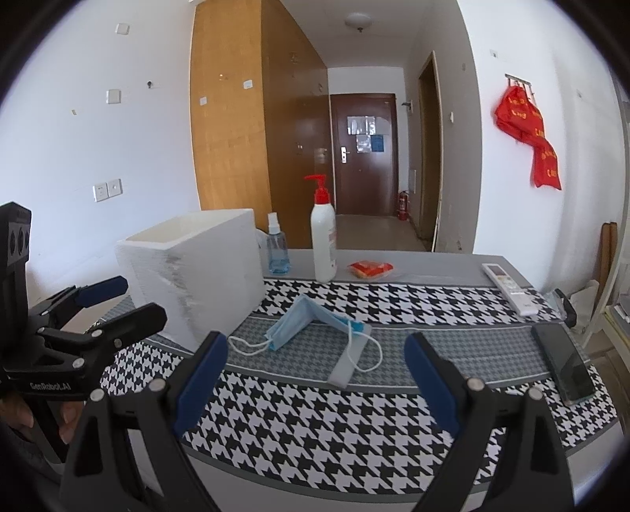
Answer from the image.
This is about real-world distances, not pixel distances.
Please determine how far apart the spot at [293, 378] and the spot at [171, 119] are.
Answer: Approximately 1685 millimetres
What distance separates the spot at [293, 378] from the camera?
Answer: Approximately 262 millimetres
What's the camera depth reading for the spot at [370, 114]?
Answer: Approximately 3125 millimetres
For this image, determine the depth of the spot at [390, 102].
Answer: Approximately 2957 millimetres
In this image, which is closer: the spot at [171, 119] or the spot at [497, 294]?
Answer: The spot at [497, 294]
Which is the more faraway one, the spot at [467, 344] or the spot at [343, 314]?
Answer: The spot at [343, 314]
